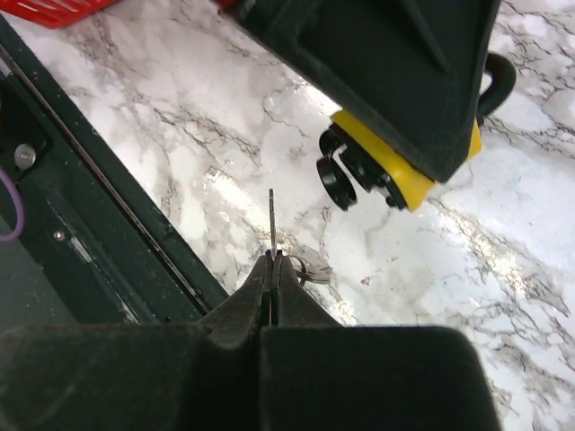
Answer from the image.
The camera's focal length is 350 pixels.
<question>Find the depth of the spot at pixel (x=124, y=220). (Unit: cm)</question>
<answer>37.5 centimeters.</answer>
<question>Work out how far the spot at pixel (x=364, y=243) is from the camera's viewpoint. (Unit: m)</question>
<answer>0.309 meters.</answer>
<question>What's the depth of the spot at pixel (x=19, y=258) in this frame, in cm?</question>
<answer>40.8 centimeters.</answer>
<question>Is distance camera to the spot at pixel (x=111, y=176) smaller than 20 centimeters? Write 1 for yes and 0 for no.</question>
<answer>0</answer>
